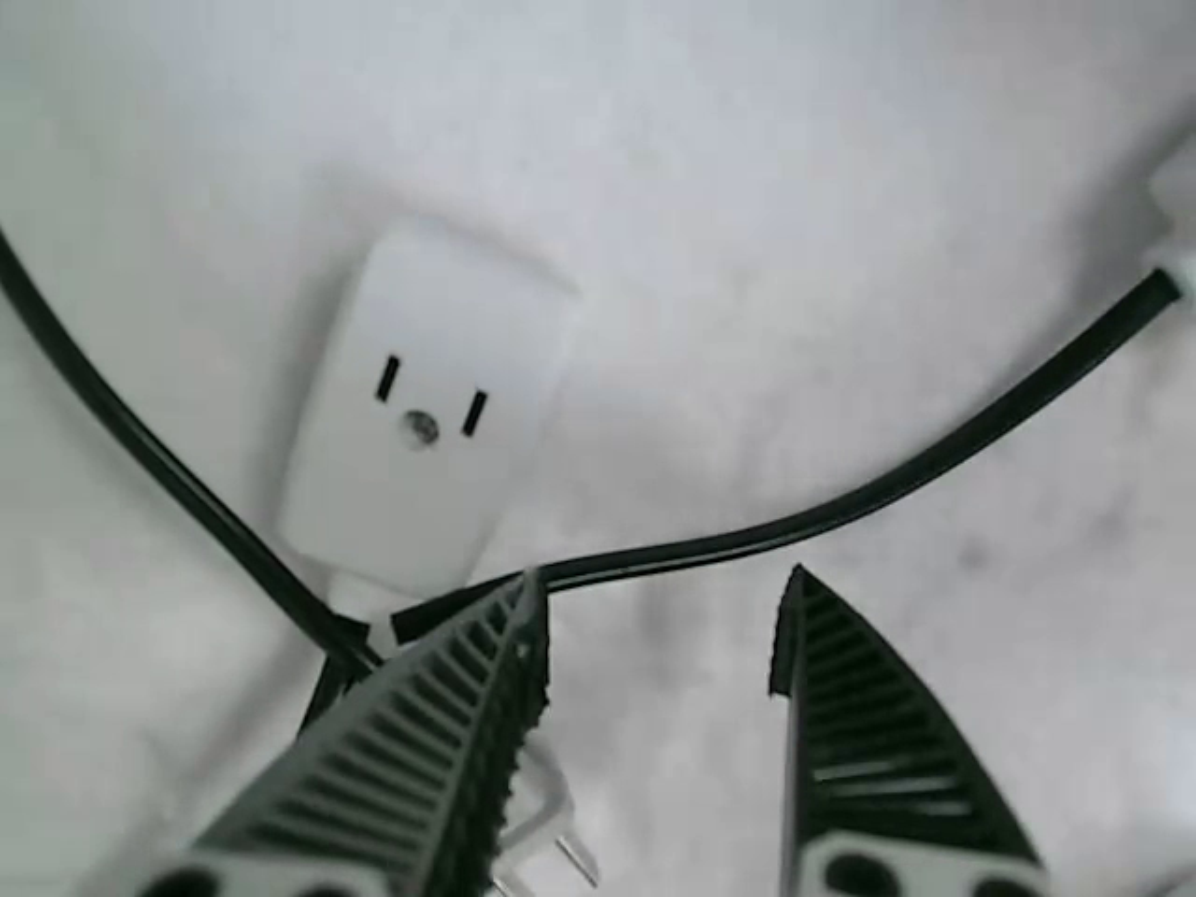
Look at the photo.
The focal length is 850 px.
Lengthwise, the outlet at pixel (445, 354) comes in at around 4.8 cm.
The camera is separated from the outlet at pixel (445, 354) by 11.0 cm.
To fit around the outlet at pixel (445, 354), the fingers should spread 3.0 cm.
